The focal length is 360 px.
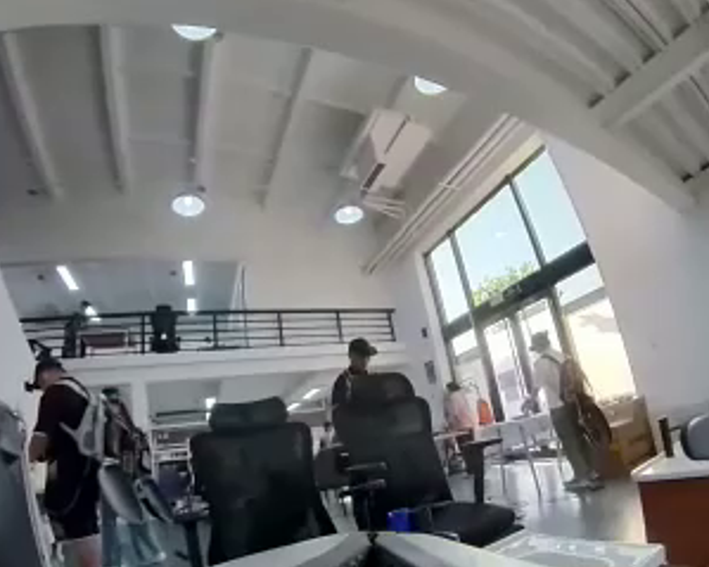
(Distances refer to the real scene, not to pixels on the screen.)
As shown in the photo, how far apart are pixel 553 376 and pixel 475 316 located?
252.2 cm

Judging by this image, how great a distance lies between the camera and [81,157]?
462.2 cm

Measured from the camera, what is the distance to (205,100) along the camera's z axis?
4.657 meters

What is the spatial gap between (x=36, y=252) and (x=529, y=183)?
7.517 m

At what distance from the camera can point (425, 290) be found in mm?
6772

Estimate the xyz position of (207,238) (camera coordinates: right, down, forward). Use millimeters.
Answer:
(-2516, -828, 5988)

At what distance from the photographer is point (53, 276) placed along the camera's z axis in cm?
476.5

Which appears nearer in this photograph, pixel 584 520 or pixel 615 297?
pixel 584 520

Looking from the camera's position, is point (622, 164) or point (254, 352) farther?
point (254, 352)

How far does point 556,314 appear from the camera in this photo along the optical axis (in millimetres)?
4625

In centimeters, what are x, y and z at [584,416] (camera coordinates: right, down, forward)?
(245.6, 132.0, 317.4)

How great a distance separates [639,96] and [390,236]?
212.84 inches

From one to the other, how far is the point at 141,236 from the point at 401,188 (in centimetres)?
463.7

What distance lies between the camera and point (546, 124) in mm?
2038

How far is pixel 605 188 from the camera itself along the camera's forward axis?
3810 millimetres

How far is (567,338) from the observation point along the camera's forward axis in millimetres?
4423

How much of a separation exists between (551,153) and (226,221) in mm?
5238

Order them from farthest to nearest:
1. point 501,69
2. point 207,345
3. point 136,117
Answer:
1. point 207,345
2. point 136,117
3. point 501,69

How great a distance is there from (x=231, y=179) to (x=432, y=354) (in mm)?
4816

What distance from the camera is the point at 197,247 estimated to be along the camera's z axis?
587.7 centimetres

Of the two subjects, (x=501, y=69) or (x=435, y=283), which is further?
(x=435, y=283)

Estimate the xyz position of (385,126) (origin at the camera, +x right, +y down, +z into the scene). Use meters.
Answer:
(0.441, -2.324, 5.207)

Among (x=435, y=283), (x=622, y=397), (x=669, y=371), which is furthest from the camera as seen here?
(x=435, y=283)
